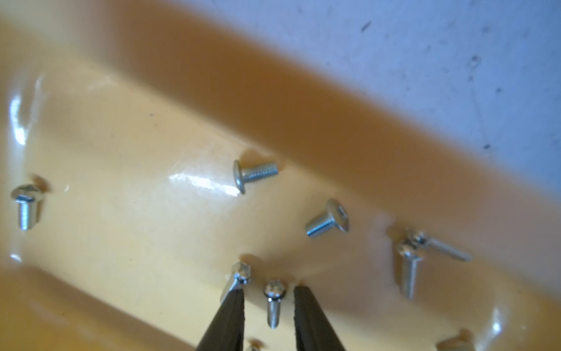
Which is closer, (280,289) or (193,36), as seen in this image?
(193,36)

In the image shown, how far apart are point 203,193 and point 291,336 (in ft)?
0.260

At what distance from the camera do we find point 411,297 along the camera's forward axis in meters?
0.094

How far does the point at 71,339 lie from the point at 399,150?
0.591ft

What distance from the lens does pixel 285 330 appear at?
105 mm

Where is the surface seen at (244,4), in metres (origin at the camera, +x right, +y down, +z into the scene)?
(-0.012, -0.052, 0.070)

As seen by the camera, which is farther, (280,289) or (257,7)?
(280,289)

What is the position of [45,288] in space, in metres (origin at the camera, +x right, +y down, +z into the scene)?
(-0.131, 0.059, 0.110)

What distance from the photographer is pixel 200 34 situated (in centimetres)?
7.3

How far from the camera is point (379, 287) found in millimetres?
94

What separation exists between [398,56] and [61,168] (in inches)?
5.59

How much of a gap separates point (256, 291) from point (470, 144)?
0.100m

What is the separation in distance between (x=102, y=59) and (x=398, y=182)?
11.9cm

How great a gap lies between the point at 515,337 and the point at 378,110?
4.25 inches

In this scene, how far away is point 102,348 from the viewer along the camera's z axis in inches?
4.29

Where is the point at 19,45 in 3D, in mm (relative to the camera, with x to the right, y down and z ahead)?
(-101, -47, 77)

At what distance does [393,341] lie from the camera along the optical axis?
0.102 m

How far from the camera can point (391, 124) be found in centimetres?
7.7

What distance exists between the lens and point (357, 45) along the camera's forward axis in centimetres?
7.1

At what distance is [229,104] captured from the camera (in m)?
0.078
